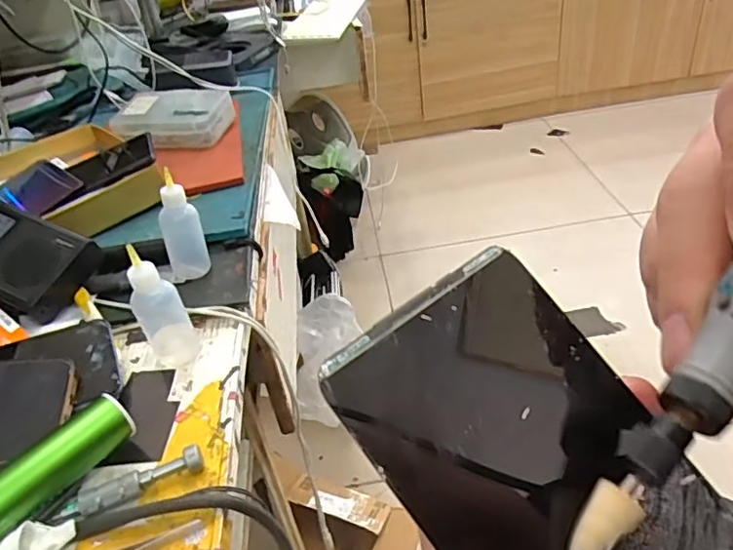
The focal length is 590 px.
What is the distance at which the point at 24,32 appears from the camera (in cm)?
125.5

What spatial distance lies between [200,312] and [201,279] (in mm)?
68

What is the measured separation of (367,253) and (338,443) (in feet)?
2.669

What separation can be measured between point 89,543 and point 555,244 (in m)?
1.760

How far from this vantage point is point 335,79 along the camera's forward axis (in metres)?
1.444

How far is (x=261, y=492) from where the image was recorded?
2.091 ft

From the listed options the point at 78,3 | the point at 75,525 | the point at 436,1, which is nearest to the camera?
the point at 75,525

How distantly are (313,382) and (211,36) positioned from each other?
2.628ft

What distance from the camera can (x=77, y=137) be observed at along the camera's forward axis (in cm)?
76.5

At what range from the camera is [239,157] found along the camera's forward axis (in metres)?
0.737

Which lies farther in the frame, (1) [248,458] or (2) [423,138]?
(2) [423,138]

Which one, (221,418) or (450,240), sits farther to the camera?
(450,240)

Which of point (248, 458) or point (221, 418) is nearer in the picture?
point (221, 418)

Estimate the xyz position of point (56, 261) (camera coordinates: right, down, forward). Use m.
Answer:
(-0.274, -0.012, 0.516)

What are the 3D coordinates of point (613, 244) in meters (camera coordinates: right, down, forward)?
(0.792, -0.098, 1.877)

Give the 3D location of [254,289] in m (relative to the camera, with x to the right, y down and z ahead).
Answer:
(-0.105, 0.013, 0.553)

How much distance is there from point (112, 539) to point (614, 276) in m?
1.665

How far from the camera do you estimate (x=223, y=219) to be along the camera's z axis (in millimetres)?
620

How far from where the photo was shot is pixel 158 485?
37.3 centimetres

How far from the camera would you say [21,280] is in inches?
19.59

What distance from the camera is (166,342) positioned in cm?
46.5

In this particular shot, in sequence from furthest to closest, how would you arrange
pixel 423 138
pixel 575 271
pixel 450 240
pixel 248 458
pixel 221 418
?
pixel 423 138 → pixel 450 240 → pixel 575 271 → pixel 248 458 → pixel 221 418

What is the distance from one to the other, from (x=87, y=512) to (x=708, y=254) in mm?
361
